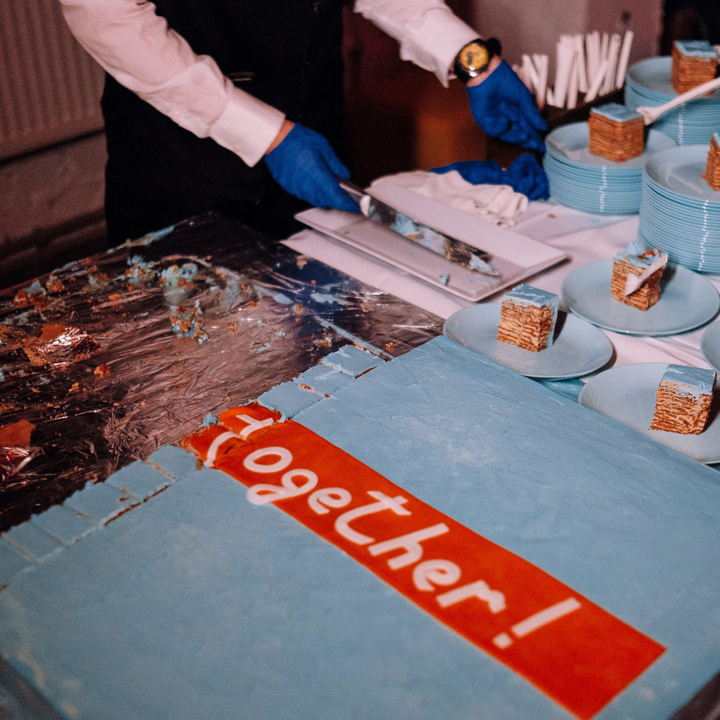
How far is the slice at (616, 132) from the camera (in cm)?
155.5
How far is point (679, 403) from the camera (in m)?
1.025
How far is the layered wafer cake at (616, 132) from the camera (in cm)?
155.5
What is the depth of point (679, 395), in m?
1.025
